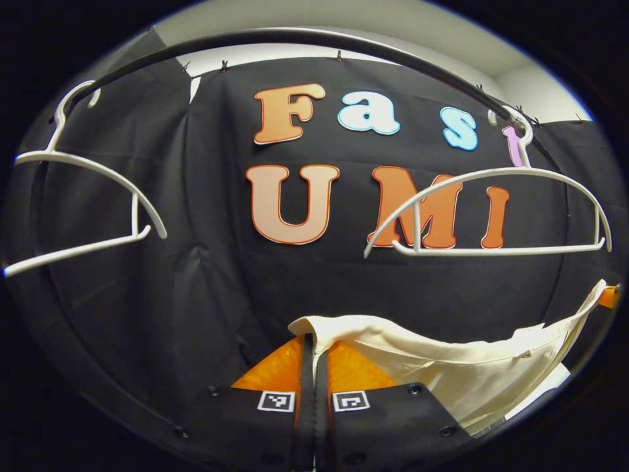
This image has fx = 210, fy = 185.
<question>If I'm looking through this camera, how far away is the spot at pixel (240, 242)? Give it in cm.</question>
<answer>Around 78.5cm.</answer>
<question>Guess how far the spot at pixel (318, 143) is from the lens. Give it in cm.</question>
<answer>Around 67.0cm.</answer>
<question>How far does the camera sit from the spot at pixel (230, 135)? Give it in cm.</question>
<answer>Around 68.8cm.</answer>
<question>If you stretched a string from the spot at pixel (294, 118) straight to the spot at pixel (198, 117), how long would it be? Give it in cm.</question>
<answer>Around 41.7cm.</answer>
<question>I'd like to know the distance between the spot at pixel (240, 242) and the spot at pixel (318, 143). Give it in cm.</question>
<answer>Around 51.5cm.</answer>
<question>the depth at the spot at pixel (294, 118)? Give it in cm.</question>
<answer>Around 66.2cm.</answer>
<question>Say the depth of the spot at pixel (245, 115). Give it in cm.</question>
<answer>Around 65.7cm.</answer>
